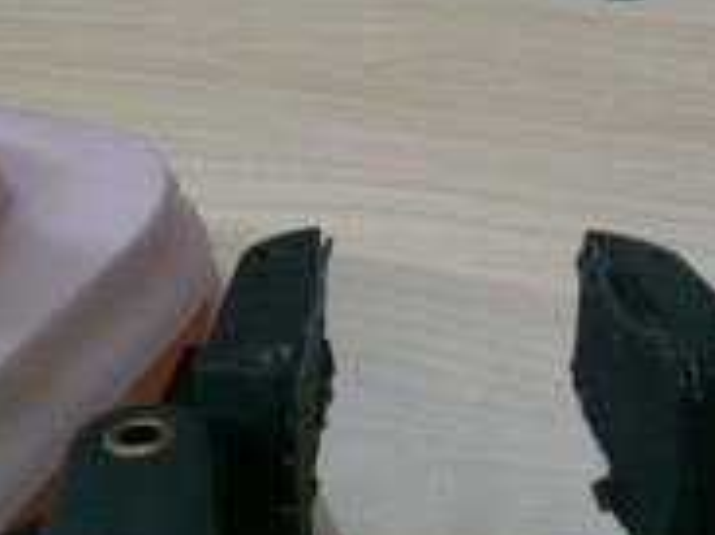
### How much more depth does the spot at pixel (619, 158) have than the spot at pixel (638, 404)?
22.5 centimeters

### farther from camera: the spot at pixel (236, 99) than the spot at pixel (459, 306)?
yep

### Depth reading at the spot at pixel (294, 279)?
9.1 centimeters

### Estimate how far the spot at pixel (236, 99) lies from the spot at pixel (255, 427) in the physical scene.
31.2 centimeters

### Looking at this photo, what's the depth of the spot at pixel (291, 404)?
7.5 centimeters

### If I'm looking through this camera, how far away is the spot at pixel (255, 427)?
7.5 centimeters

